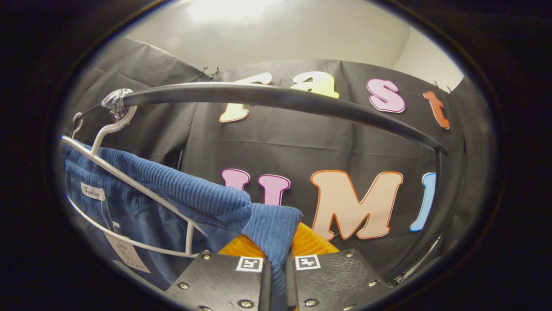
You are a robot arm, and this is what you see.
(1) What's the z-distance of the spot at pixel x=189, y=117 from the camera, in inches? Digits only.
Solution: 28.8
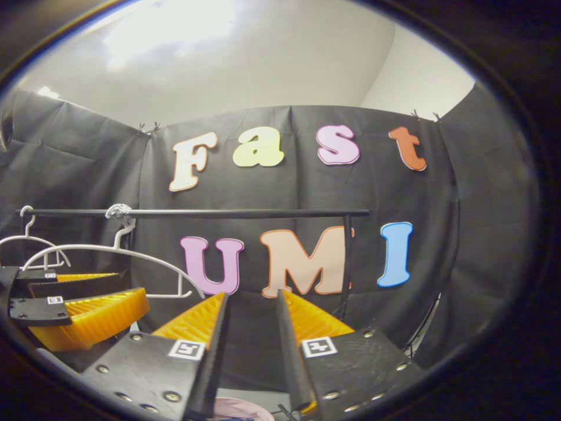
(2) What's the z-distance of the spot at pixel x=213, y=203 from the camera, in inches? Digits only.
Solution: 29.8
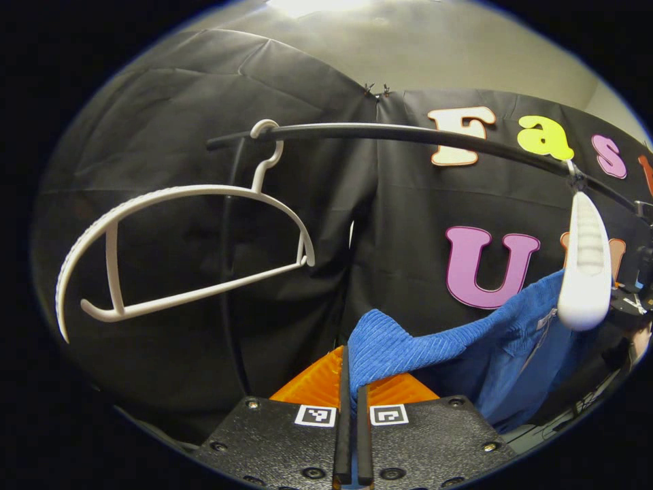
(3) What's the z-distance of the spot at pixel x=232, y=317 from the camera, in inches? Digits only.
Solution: 8.5
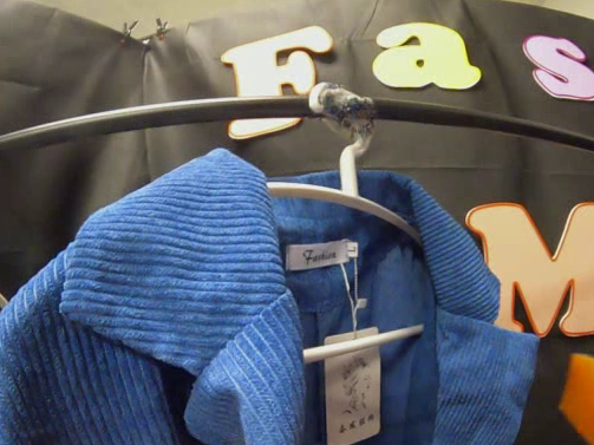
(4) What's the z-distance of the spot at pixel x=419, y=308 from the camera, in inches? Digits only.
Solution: 9.7
